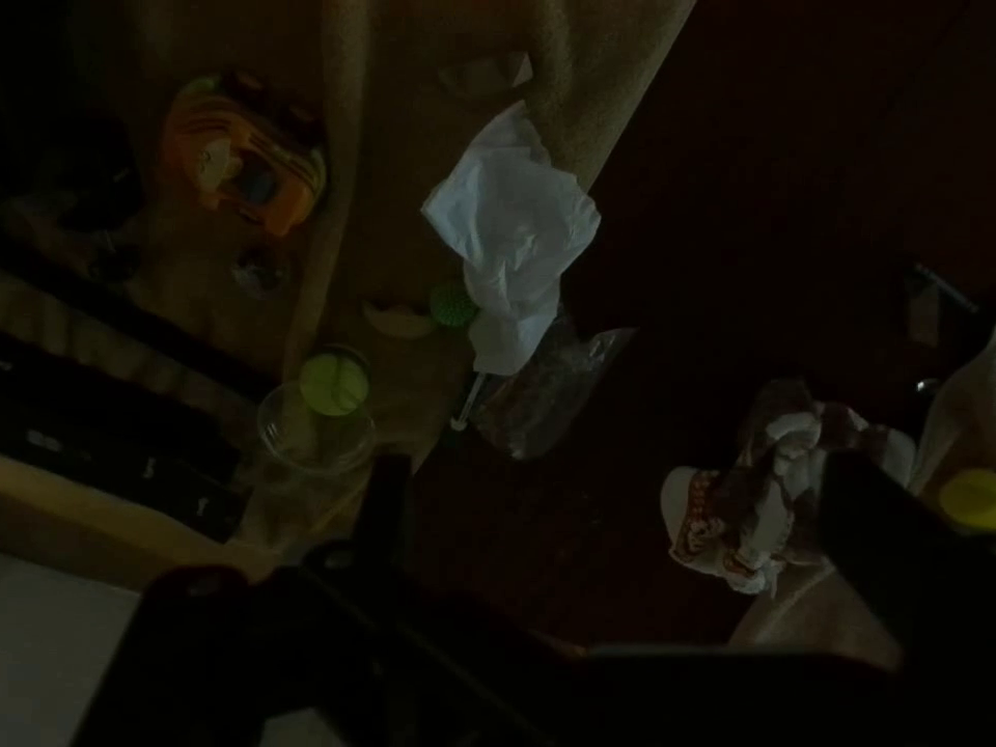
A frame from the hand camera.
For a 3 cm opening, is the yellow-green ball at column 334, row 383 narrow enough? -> No.
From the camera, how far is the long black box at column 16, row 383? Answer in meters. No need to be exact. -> 0.68 m.
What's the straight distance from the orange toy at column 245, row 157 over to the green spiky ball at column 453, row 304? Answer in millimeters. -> 196 mm.
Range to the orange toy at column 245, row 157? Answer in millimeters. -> 543 mm.
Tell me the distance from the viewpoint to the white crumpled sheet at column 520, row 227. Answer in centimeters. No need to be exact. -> 57 cm.
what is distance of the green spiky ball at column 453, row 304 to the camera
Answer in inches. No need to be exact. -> 25 in.
